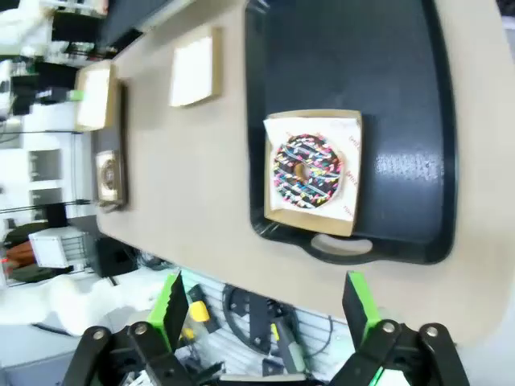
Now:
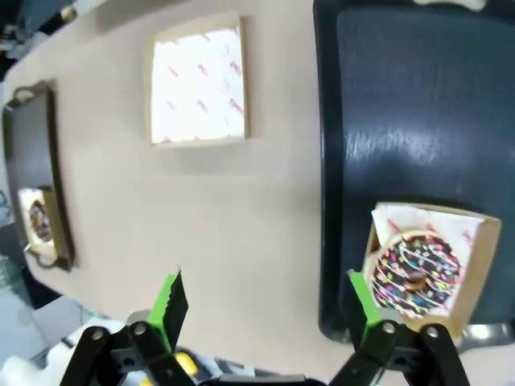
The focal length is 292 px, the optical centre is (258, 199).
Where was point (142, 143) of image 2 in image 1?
[168, 109]
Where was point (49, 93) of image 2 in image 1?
[122, 88]
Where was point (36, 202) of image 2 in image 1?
[108, 160]
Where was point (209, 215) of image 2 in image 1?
[200, 151]
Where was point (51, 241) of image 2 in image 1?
[113, 190]
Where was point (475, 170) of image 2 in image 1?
[350, 86]
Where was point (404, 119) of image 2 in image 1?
[296, 63]
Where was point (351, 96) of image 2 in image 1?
[266, 58]
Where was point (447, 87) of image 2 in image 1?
[323, 34]
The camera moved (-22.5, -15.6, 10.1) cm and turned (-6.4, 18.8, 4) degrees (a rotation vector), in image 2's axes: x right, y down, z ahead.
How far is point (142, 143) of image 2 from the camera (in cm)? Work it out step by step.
Match in image 1: (168, 109)
Lens distortion: too large to triangulate
Depth ~ 37.9 cm
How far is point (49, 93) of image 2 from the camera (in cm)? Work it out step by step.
Match in image 1: (122, 88)
Lens distortion: too large to triangulate
Depth ~ 42.0 cm
